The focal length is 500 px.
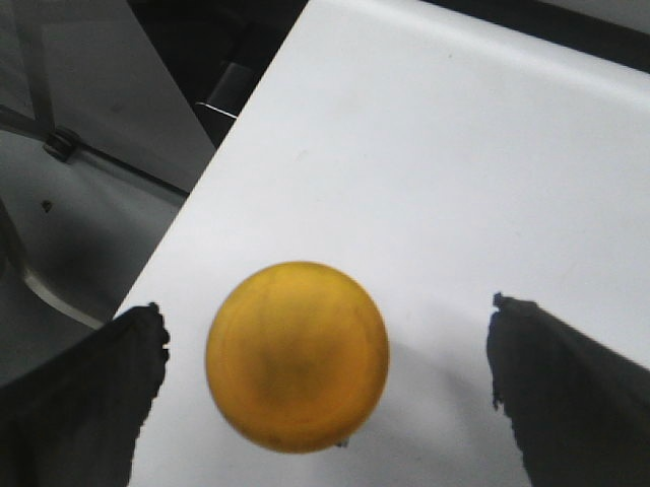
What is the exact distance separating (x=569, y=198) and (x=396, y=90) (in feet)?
0.259

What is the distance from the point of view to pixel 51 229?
995 mm

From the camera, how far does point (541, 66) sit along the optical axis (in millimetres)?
206

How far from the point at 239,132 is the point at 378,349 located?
130mm

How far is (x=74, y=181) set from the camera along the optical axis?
1.029 metres

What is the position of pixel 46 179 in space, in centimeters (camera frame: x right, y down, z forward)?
(-57.7, -8.7, 103.6)

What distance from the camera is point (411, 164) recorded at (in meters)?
0.195

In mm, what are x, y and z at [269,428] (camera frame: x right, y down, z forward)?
(-11, 40, 96)

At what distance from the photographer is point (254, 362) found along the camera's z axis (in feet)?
0.328

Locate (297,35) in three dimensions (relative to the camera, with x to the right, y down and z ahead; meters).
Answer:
(-0.013, -0.082, 0.220)

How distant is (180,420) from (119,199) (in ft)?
3.019

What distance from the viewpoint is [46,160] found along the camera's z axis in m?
1.051

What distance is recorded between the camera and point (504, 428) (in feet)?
0.526

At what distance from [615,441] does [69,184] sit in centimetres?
111.5

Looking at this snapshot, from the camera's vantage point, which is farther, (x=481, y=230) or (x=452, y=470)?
(x=481, y=230)

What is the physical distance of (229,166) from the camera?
20.0 cm

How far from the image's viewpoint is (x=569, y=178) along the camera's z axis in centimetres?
18.8

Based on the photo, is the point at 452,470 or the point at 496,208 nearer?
the point at 452,470

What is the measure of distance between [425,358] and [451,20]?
143 mm

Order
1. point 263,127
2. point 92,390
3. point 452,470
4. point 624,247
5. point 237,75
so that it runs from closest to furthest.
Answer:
point 92,390
point 452,470
point 624,247
point 263,127
point 237,75

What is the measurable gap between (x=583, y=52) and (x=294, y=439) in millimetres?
196

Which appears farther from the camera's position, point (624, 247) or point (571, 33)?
point (571, 33)

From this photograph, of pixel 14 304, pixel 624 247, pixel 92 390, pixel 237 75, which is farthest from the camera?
pixel 14 304
